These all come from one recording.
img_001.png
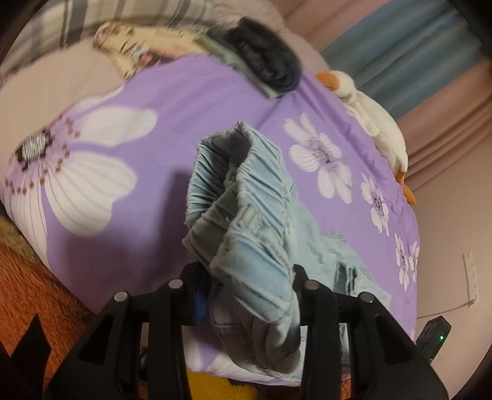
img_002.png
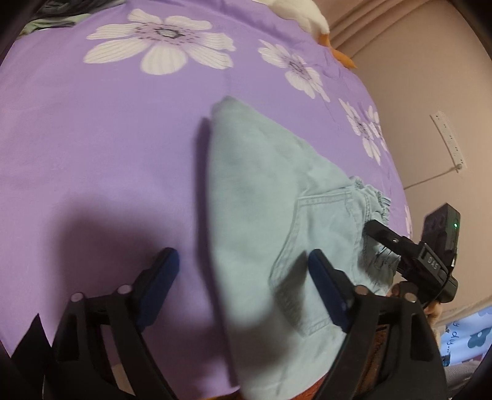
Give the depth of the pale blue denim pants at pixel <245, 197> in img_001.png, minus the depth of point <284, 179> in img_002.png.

-0.030 metres

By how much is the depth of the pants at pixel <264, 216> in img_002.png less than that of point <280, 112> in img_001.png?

0.253 metres

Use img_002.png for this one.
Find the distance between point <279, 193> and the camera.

0.116 metres

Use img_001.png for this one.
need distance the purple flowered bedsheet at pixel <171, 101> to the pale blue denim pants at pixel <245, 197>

0.180 metres

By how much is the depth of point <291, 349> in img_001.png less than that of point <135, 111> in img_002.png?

0.051 metres

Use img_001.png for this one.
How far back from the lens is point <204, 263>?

0.091 metres

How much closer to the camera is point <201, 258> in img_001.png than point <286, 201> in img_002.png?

0.025 metres

